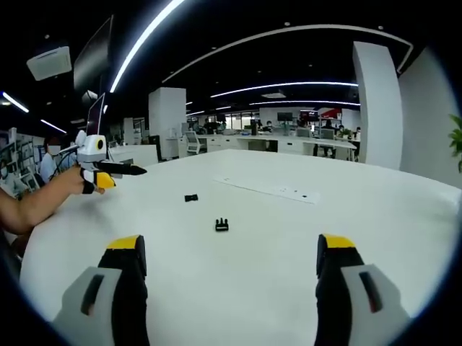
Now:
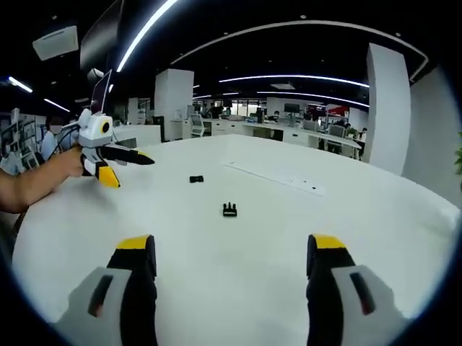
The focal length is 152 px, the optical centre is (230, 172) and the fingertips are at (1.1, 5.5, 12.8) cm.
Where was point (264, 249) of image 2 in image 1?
[256, 260]
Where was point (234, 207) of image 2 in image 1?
[226, 222]
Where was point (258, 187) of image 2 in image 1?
[250, 200]
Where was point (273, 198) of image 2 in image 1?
[265, 210]
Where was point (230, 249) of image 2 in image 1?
[223, 261]
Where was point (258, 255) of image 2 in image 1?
[250, 265]
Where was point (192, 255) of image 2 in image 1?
[187, 268]
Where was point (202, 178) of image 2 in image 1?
[196, 196]
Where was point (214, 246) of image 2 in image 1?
[208, 259]
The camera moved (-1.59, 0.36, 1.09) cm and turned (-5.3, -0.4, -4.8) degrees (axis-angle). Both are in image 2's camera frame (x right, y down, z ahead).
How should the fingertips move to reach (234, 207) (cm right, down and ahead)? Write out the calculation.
In image 1: (226, 222)
Lens distortion: small
With the camera's turn undone = (226, 222) rotated by (5.3, 0.4, 4.8) degrees = (224, 206)
Parallax in x = 224 − 234 = -10 px
Pixels from centre = 224 − 230 = -6 px
Depth = (focal length × move right − pixels from centre × move ahead) / parallax = (152 × (-1.59) − (-6) × 1.09) / (-10) = (-241.68 − (-6.54)) / (-10) = -235.14 / (-10) = 23.5 cm
Right of the camera = (x − centre x) × depth / focal length = (234 − 230) × 23.5 / 152 = 0.6 cm
Down from the camera = (y − centre y) × depth / focal length = (207 − 172) × 23.5 / 152 = 5.4 cm
Offset = (right, down, depth) − fingertips = (0.6, 5.4, 23.5) − (1.1, 5.5, 12.8) = (-0.5, -0.1, 10.7) cm
If I closed now, would that point be between the fingertips? no
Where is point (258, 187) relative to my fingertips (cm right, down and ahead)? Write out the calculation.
In image 1: (250, 200)
Lens distortion: small
With the camera's turn undone = (250, 200) rotated by (5.3, 0.4, 4.8) degrees = (249, 187)
Parallax in x = 249 − 258 = -9 px, too small to triangulate
Depth ≈ 30.2 cm
Right of the camera ≈ 5.7 cm
Down from the camera ≈ 2.9 cm
Offset = (right, down, depth) − fingertips = (5.7, 2.9, 30.2) − (1.1, 5.5, 12.8) = (4.6, -2.6, 17.4) cm
If I closed now, would that point be between the fingertips? no
